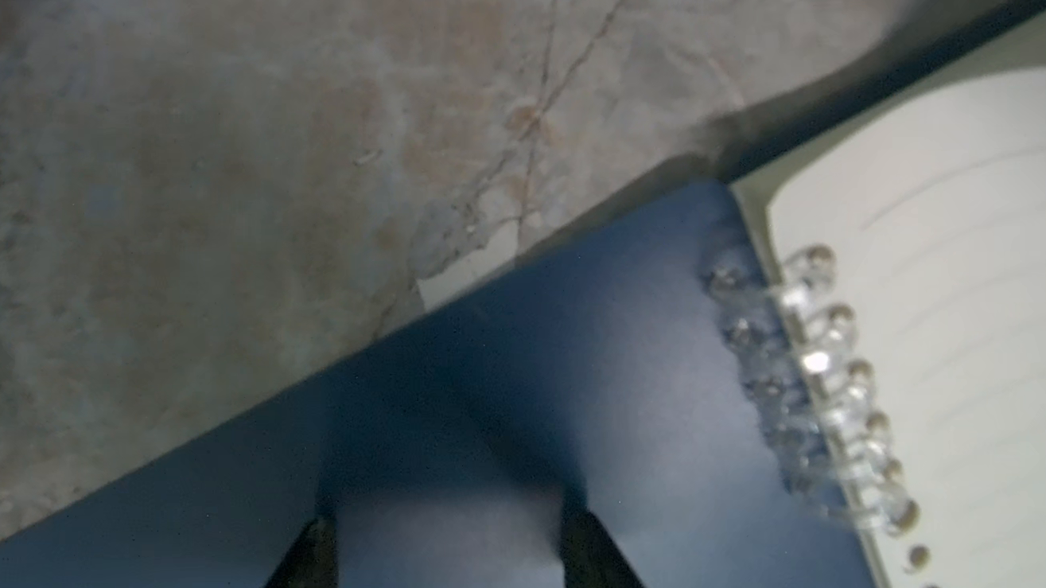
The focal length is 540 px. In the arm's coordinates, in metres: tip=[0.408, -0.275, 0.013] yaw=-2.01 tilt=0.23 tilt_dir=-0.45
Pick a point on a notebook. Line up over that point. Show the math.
Notebook: pixel (860, 380)
Going straight down, the gripper lands at: (450, 523)
Error right in the image ≈ 0.070 m
Error up in the image ≈ 0.026 m
Image right, in the arm's axes = (cos(yaw), sin(yaw)) = (cos(-2.01), sin(-2.01)) = (-0.425, -0.905)
Image up, in the arm's axes = (-sin(yaw), cos(yaw)) = (0.905, -0.425)
Move = error right * image right + error up * image up = 0.070 * (-0.425, -0.905) + 0.026 * (0.905, -0.425) = (-0.006, -0.074) m
New position = tip + move = (0.408, -0.275) + (-0.006, -0.074) = (0.402, -0.349) m
Distance to move = sqrt((-0.006)^2 + (-0.074)^2) = 0.074 m
Lined up to begin with (within 0.02 m)? 0.074 >= 0.02, so no
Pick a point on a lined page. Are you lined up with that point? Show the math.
Lined page: pixel (1019, 211)
Going straight down, the gripper lands at: (450, 523)
Error right in the image ≈ 0.089 m
Error up in the image ≈ 0.054 m
Image right, in the arm's axes = (cos(yaw), sin(yaw)) = (cos(-2.01), sin(-2.01)) = (-0.425, -0.905)
Image up, in the arm's axes = (-sin(yaw), cos(yaw)) = (0.905, -0.425)
Move = error right * image right + error up * image up = 0.089 * (-0.425, -0.905) + 0.054 * (0.905, -0.425) = (0.011, -0.103) m
New position = tip + move = (0.408, -0.275) + (0.011, -0.103) = (0.419, -0.378) m
Distance to move = sqrt(0.011^2 + (-0.103)^2) = 0.104 m
Lined up (within 0.02 m)? 0.104 >= 0.02, so no
